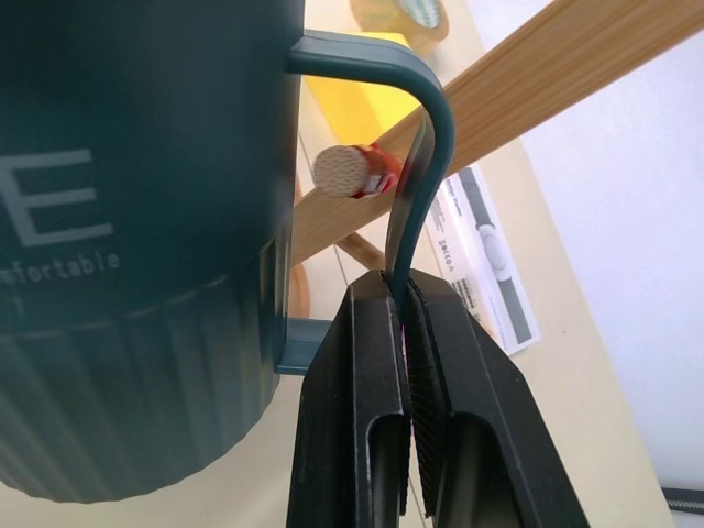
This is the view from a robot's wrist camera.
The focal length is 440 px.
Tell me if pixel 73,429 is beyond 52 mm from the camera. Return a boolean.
true
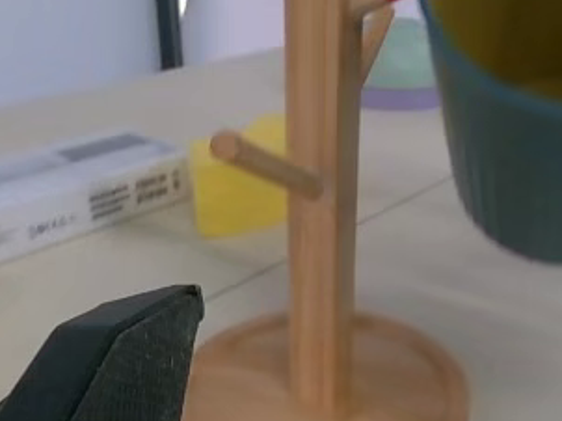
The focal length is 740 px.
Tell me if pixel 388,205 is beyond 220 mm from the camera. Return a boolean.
true
